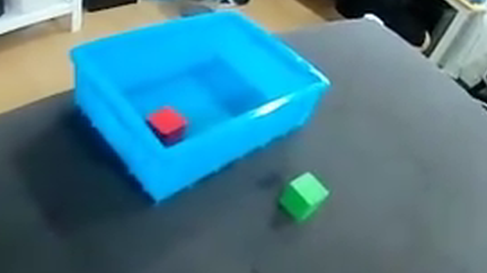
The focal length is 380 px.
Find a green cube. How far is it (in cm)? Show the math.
Pixel: (302, 194)
Opposite edges: (287, 211), (319, 179)
Size in pixels = √((319 - 287)² + (211 - 179)²) = 45 px
Real size ≈ 4.3 cm
Depth = focal length · real size / size in pixels = 380 · 4.3 / 45 = 36.3 cm
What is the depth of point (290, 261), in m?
0.329
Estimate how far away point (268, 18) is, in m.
2.172
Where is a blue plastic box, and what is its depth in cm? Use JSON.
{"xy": [243, 90], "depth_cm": 45.6}
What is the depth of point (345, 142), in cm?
45.4
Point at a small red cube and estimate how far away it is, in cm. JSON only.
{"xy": [168, 123], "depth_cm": 34.6}
